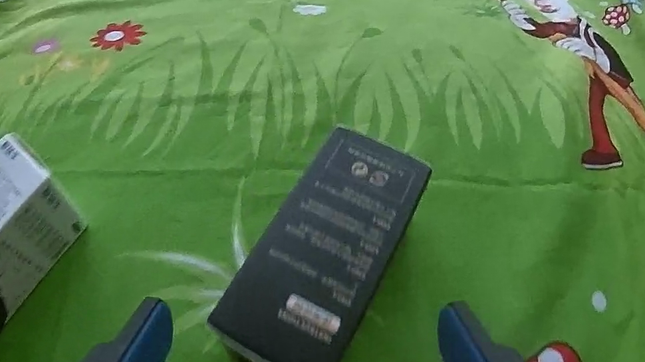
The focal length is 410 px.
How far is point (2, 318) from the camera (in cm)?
11.9
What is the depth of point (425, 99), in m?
0.207
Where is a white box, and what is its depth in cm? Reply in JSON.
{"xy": [2, 226], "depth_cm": 11.7}
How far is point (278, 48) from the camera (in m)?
0.224
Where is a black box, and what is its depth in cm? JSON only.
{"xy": [294, 305], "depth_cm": 11.1}
